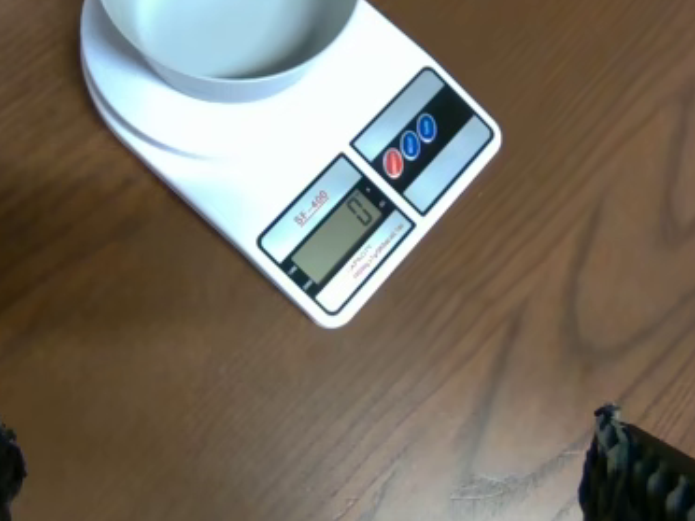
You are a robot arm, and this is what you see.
[request] Sideways adjustment for the white digital scale at 324,168, in centimetres? Round it.
[reply] 1 centimeter right
[request] What's the depth of the white digital scale at 324,168 in this frame, in centimetres? Round it.
[reply] 32 centimeters
